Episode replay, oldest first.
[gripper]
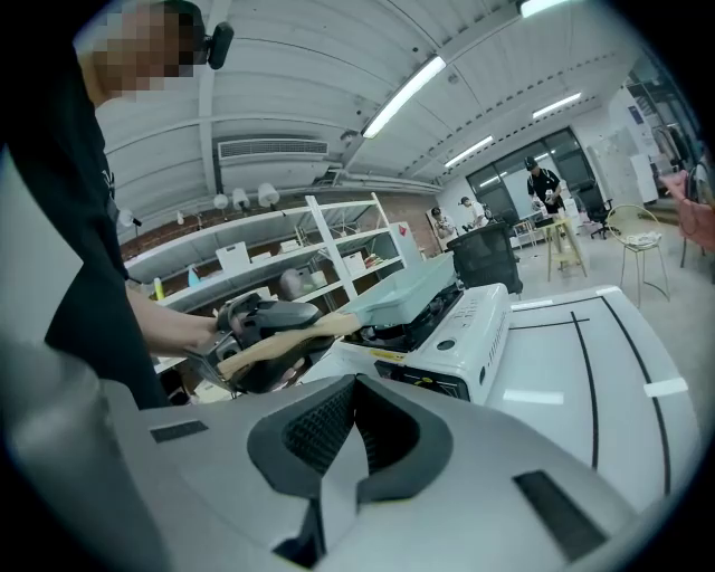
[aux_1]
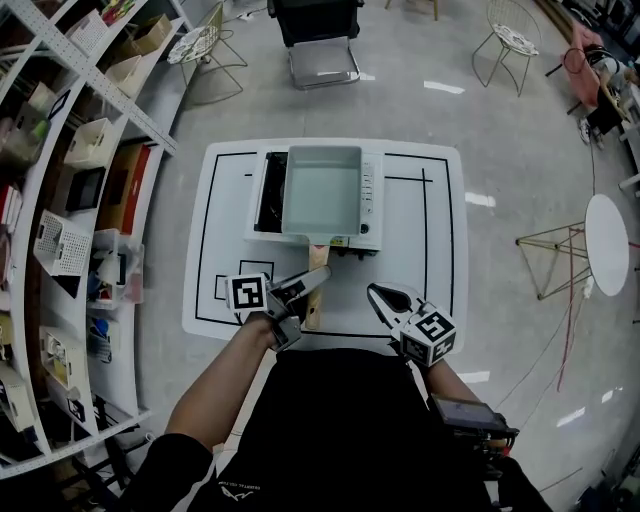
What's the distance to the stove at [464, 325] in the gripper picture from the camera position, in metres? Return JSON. {"result_m": 0.22}
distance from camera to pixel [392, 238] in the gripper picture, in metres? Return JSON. {"result_m": 2.25}
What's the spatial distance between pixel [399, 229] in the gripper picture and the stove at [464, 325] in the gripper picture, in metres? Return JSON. {"result_m": 2.40}
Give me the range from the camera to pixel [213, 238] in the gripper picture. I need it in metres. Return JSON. {"result_m": 1.18}
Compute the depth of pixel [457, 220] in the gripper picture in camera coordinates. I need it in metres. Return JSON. {"result_m": 4.40}
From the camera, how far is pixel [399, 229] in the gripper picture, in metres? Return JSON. {"result_m": 2.37}
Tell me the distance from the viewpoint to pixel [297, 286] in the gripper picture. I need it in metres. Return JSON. {"result_m": 1.49}
